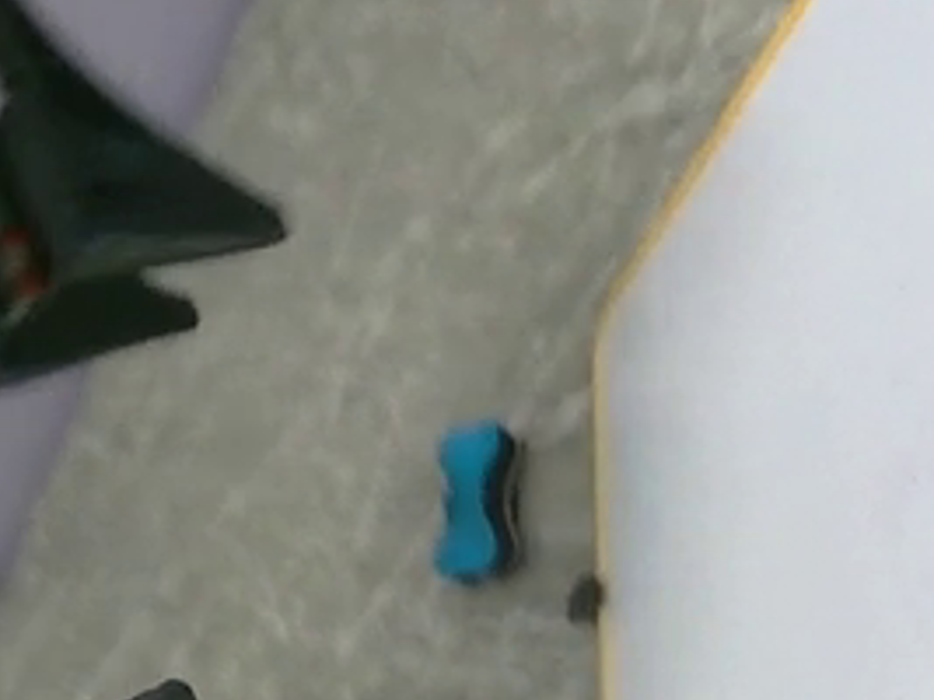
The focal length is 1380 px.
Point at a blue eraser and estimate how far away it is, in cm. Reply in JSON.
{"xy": [480, 456], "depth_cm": 61.9}
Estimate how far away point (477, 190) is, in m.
0.708
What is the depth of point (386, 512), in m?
0.675
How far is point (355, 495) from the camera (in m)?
0.693
